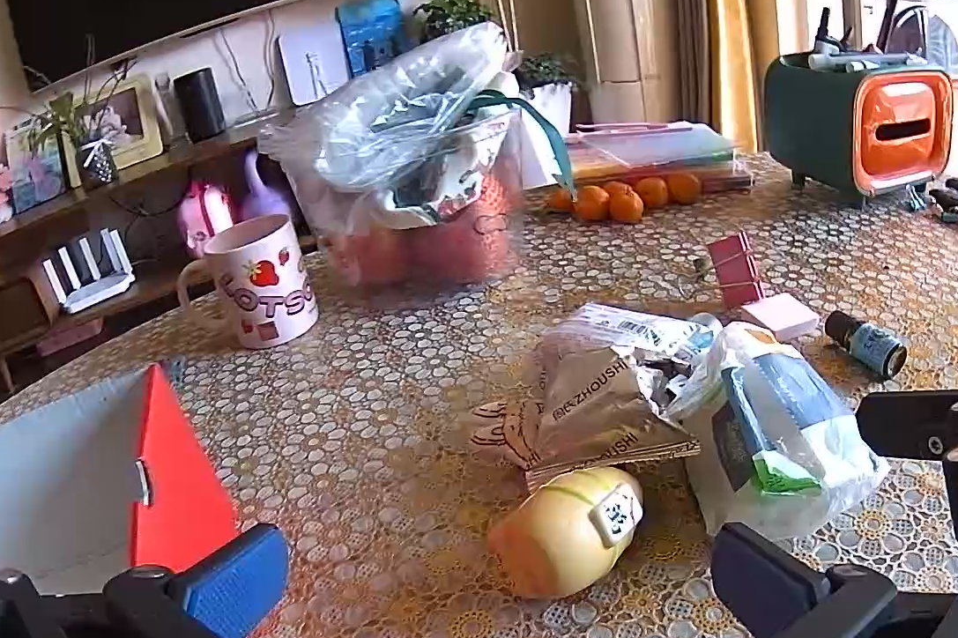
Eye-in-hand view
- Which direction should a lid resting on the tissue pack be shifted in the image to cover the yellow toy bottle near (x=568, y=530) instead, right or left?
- Left.
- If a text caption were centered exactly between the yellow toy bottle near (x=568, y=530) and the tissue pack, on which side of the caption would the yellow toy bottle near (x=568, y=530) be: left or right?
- Left.
